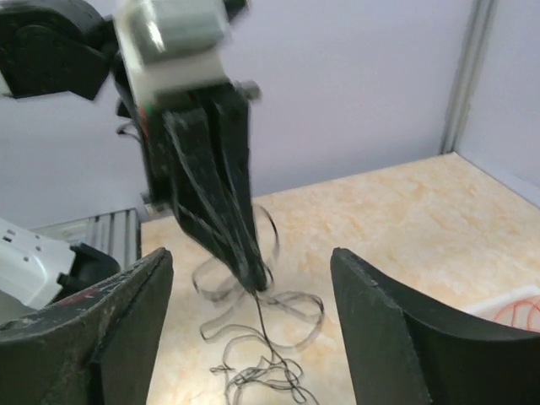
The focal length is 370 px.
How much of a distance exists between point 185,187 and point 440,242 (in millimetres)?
504

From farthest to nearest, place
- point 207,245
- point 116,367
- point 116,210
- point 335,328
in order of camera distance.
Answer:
1. point 116,210
2. point 335,328
3. point 207,245
4. point 116,367

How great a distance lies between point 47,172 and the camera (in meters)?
0.643

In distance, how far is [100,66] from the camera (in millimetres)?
252

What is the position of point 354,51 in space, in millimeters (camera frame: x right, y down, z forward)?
(159, -284, 687)

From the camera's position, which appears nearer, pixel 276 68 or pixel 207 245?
pixel 207 245

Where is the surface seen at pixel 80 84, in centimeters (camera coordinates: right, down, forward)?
(-13.7, -8.5, 26.0)

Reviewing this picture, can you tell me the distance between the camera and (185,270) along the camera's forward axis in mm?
593

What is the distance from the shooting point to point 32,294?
367mm

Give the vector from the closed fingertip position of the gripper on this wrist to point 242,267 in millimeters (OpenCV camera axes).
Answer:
(-11, 21, 88)

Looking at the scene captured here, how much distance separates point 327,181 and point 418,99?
26.6 cm

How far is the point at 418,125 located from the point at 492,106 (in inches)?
5.74

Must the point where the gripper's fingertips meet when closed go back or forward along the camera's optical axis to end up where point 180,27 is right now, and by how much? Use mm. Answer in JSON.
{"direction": "forward", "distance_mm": 21}

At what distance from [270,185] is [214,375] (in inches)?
17.18

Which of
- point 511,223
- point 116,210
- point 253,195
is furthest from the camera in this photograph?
point 253,195

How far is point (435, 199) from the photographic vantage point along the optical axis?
27.65 inches

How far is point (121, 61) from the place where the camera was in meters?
0.262

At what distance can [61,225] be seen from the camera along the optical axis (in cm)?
70.0

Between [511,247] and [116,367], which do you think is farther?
[511,247]

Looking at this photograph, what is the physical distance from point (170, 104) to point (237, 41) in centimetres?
46.0

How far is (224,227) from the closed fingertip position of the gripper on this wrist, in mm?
86

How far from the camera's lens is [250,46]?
62.9 cm

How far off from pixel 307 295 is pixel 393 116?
0.464 metres

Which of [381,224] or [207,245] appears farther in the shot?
[381,224]

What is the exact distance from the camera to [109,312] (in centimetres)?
8.3

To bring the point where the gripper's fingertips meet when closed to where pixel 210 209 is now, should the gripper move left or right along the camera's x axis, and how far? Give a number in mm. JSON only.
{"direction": "left", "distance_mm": 31}

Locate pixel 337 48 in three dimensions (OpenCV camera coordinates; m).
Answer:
(0.124, -0.284, 0.675)
